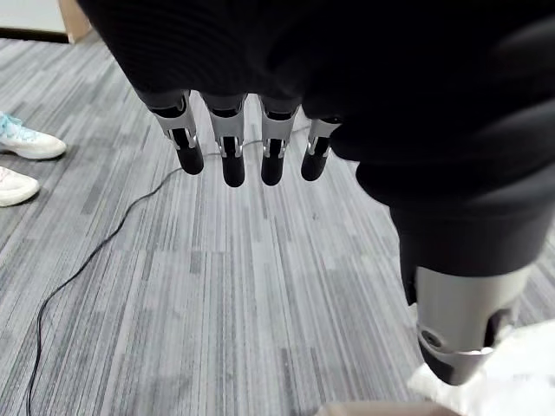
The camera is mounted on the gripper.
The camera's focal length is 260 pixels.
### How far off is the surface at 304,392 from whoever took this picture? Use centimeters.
51.5 cm

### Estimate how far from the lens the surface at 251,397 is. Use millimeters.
500 mm

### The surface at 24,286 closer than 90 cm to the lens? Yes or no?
yes

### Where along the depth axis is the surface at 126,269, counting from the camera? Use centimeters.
64.2 cm

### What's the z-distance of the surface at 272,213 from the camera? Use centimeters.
83.1 cm

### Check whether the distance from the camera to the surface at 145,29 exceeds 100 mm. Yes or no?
no

